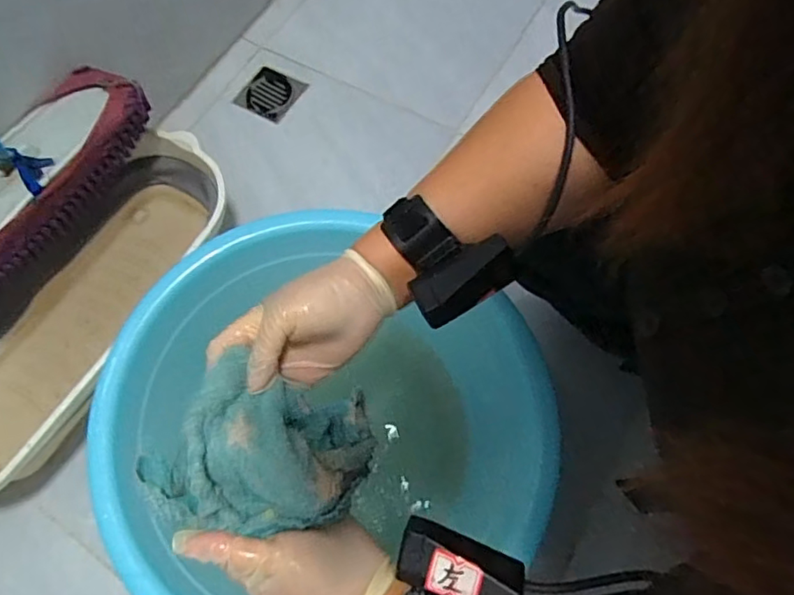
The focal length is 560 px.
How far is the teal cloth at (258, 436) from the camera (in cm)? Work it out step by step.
Edges: (138, 457), (374, 457)
True span ~ 15.6 cm
Span in pixels = 374 - 138 = 236 px
Depth = focal length * true span / span in pixels = 560 * 15.6 / 236 = 37.0 cm
